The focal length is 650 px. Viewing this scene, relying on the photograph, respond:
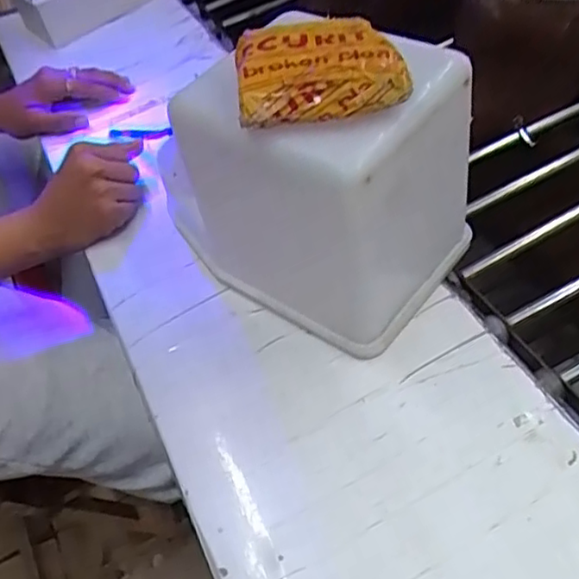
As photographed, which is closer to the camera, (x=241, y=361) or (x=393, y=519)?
(x=393, y=519)

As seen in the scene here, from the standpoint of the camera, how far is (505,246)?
551 mm

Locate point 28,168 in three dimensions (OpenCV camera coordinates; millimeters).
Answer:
(-346, -160, 869)

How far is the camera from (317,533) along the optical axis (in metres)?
0.381

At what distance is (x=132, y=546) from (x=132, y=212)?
2.696 ft

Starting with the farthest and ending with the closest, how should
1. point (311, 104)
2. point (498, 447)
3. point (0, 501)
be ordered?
1. point (0, 501)
2. point (498, 447)
3. point (311, 104)

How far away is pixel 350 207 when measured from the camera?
1.217 feet

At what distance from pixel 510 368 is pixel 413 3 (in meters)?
0.459

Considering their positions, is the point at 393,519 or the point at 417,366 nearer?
the point at 393,519

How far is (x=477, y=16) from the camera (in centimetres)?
60.8

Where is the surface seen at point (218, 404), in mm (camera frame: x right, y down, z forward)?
(-48, 79, 445)

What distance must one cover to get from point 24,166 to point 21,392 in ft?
1.247

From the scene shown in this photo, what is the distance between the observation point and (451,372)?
0.438 metres

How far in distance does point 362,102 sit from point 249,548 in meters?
0.262

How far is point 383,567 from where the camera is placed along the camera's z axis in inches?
14.37

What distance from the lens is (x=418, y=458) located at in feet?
1.324

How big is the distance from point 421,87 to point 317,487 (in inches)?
9.76

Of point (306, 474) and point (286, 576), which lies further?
point (306, 474)

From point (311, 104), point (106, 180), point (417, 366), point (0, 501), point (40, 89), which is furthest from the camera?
point (0, 501)

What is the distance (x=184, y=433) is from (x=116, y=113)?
0.434 m

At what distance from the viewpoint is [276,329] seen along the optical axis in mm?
483

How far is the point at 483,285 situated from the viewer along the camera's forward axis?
0.564m

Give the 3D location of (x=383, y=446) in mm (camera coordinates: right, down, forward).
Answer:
(59, 99, 411)
